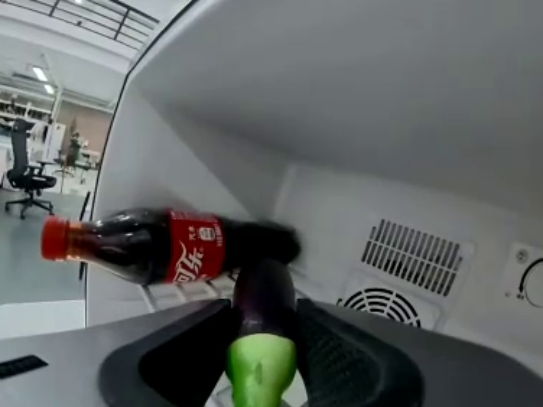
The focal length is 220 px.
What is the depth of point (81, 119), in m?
3.696
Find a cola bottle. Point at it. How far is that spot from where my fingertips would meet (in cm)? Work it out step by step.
Where the fingertips would meet: pixel (249, 293), depth ≈ 10.7 cm
Cola bottle: pixel (162, 247), depth ≈ 14.0 cm
Ahead = object depth - fingertip depth = 14.0 - 10.7 = 3.3 cm
Right of the fingertips ≈ -6.3 cm
Down from the fingertips ≈ -1.4 cm
Straight-line distance = √(ahead² + right² + down²) = √(3.3² + (-6.3)² + (-1.4)²) = 7.2 cm
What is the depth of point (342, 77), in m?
0.066
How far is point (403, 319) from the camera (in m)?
0.159
